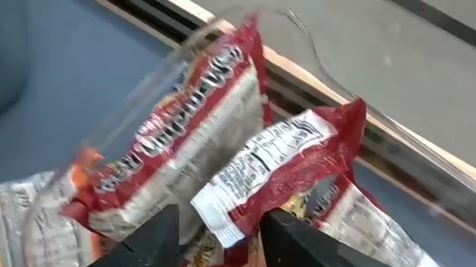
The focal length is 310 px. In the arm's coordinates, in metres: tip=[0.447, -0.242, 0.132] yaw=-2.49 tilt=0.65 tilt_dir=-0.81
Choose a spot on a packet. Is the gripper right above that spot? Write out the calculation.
Packet: at (205, 119)
Spot straight below the gripper: (227, 219)
Gap right in the image ≈ -0.008 m
Gap up in the image ≈ 0.046 m
Image right, in the arm's axes = (cos(yaw), sin(yaw)) = (cos(-2.49), sin(-2.49)) = (-0.795, -0.606)
Image up, in the arm's axes = (-sin(yaw), cos(yaw)) = (0.606, -0.795)
Move = gap right · image right + gap up · image up = -0.008 · (-0.795, -0.606) + 0.046 · (0.606, -0.795) = (0.034, -0.032) m
Target = tip + move = (0.447, -0.242) + (0.034, -0.032) = (0.481, -0.274) m
Length of the move = √(0.034² + (-0.032)²) = 0.047 m
Lined up (within 0.02 m)? 0.047 ≥ 0.02, so no
